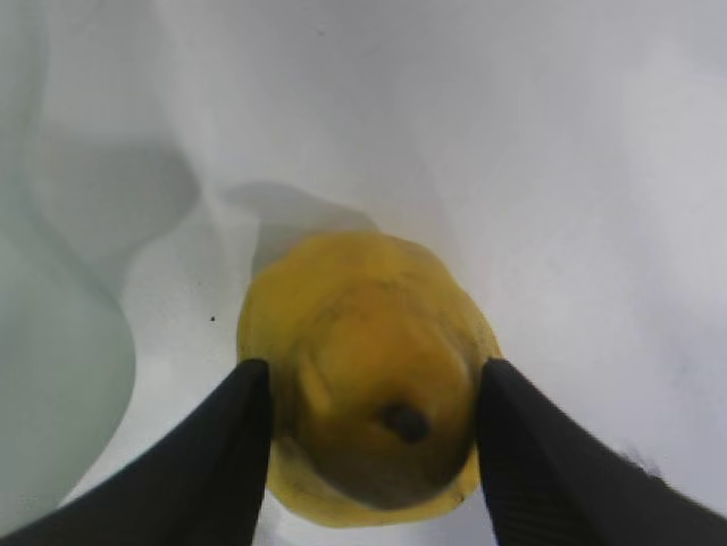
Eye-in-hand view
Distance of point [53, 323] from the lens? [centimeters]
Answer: ~15.4 centimeters
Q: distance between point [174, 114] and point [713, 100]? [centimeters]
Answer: ~16.2 centimeters
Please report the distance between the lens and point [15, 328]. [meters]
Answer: ~0.151 meters
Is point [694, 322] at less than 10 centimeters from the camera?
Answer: No
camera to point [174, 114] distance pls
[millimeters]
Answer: ~150 millimeters
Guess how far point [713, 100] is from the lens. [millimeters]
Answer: ~176 millimeters
